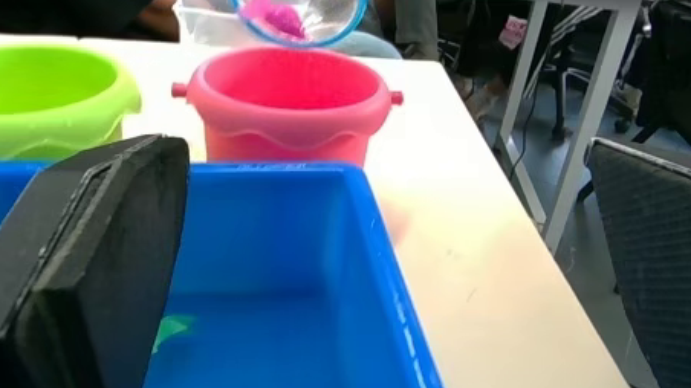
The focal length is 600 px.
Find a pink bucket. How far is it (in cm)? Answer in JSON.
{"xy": [280, 92], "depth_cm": 38.4}
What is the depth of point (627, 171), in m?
0.09
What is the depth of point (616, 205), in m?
0.09
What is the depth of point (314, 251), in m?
0.30
